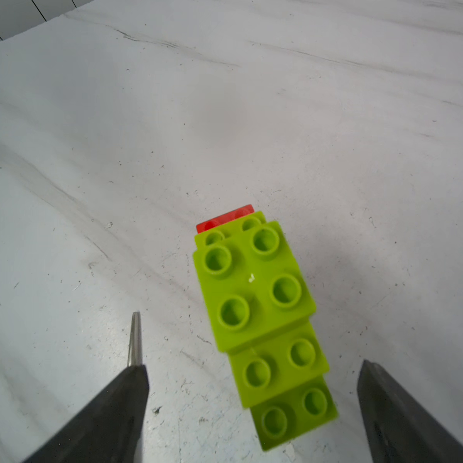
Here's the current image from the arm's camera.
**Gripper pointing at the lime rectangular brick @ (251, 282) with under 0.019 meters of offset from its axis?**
no

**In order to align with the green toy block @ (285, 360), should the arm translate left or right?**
right

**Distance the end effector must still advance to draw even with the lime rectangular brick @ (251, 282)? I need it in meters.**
0.009 meters

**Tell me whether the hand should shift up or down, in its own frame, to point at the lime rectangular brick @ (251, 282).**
up

